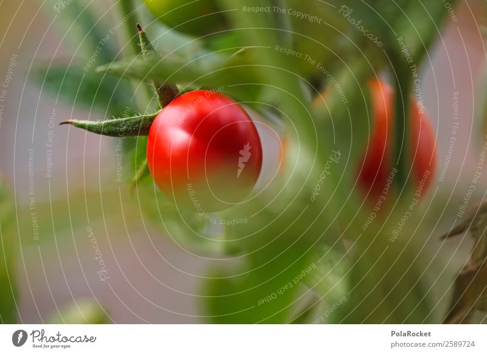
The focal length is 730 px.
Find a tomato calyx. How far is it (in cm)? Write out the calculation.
Pixel: (133, 120)
Opposite edges: (108, 135), (160, 56)
Size in pixels = sqrt((160 - 108)^2 + (135 - 56)^2) = 95 px
Actual size: about 2.0 cm
Depth = focal length * actual size / size in pixels = 730 * 2.0 / 95 = 15.4 cm
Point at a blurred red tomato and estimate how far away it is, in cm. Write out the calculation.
Pixel: (385, 144)
Opposite edges: (385, 82), (421, 195)
Size in pixels = sqrt((421 - 385)^2 + (195 - 82)^2) = 119 px
Actual size: about 2.7 cm
Depth = focal length * actual size / size in pixels = 730 * 2.7 / 119 = 16.6 cm
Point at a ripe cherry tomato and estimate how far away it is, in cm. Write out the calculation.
Pixel: (204, 151)
Opposite edges: (185, 93), (223, 208)
Size in pixels = sqrt((223 - 185)^2 + (208 - 93)^2) = 121 px
Actual size: about 2.6 cm
Depth = focal length * actual size / size in pixels = 730 * 2.6 / 121 = 15.7 cm
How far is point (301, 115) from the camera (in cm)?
15.2
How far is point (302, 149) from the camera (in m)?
0.16
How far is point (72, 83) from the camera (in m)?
0.18
